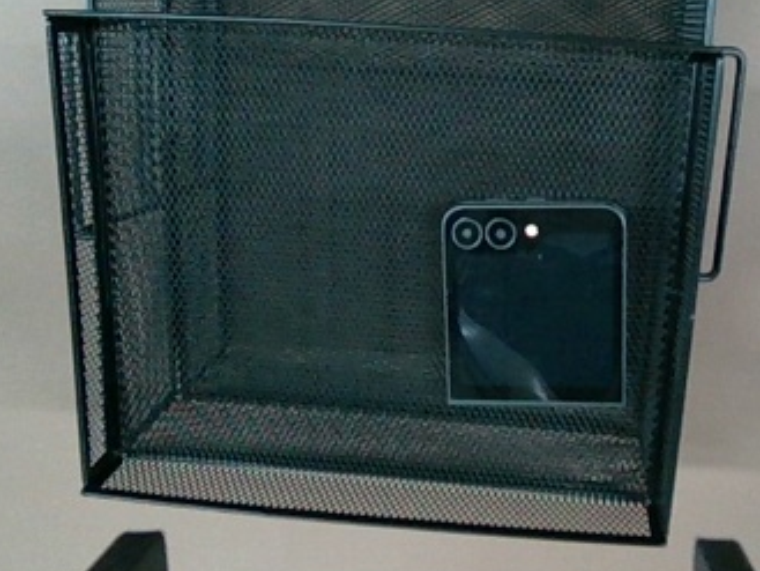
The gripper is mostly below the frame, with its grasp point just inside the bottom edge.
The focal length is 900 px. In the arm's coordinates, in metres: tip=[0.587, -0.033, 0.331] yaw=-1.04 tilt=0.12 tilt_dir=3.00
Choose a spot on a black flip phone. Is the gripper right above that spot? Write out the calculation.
Black flip phone: at (534, 267)
Going straight down, the gripper lands at: (502, 283)
Gap right in the picture ≈ 0.013 m
Gap up in the picture ≈ 0.008 m
Picture right, in the arm's axes = (cos(yaw), sin(yaw)) = (cos(-1.04), sin(-1.04)) = (0.506, -0.862)
Picture up, in the arm's axes = (-sin(yaw), cos(yaw)) = (0.862, 0.506)
Move = gap right · picture right + gap up · picture up = 0.013 · (0.506, -0.862) + 0.008 · (0.862, 0.506) = (0.013, -0.007) m
Target = tip + move = (0.587, -0.033) + (0.013, -0.007) = (0.600, -0.040) m
Distance to move = √(0.013² + (-0.007)²) = 0.015 m
Lined up (within 0.02 m)? 0.015 < 0.02, so yes
